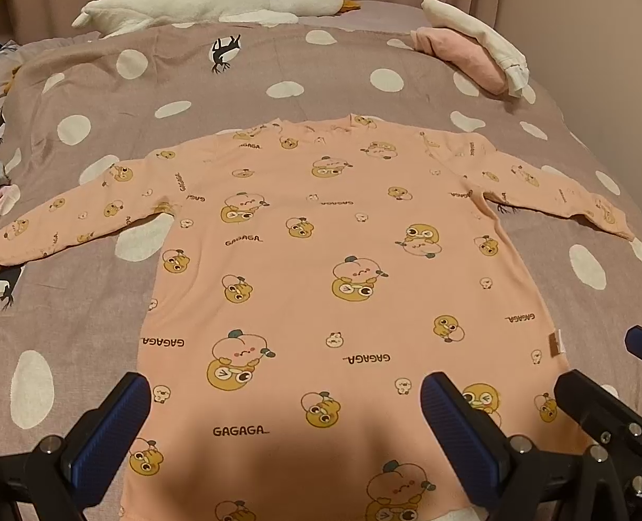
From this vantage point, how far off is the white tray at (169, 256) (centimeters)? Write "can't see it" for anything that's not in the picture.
can't see it
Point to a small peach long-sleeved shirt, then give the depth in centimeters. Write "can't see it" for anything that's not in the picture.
(331, 267), 27.2 cm
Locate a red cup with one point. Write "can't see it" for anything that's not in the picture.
can't see it
